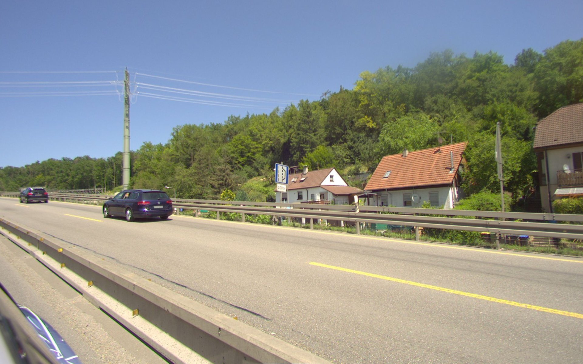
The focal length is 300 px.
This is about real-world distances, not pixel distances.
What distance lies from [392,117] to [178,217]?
63671 mm

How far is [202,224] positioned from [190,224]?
0.73 metres

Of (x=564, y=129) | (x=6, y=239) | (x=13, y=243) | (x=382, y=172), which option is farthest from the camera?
(x=382, y=172)

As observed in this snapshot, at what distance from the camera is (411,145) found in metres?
44.4

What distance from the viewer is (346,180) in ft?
192

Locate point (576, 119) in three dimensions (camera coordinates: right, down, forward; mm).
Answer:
(23006, -4779, 24104)

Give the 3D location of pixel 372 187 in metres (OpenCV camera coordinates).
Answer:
(10.41, 0.71, 36.94)

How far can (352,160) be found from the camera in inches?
2737

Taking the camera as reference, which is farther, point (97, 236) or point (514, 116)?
point (514, 116)

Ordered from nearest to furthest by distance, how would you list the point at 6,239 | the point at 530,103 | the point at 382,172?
the point at 6,239, the point at 382,172, the point at 530,103

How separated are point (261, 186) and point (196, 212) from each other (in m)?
59.3

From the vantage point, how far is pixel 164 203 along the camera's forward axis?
40.9 ft

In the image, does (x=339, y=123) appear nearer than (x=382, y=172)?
No

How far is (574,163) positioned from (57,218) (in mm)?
33973

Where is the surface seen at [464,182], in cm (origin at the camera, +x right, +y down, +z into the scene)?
(1751, 16, 2994)

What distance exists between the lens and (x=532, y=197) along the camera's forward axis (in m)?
31.0

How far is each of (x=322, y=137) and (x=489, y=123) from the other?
107 feet

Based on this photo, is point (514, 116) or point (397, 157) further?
point (514, 116)

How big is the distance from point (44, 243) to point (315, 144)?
206 feet

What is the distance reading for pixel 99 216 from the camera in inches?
670

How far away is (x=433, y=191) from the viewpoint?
3142 cm

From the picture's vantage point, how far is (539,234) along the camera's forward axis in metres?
7.01

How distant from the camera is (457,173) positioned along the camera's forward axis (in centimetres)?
3123
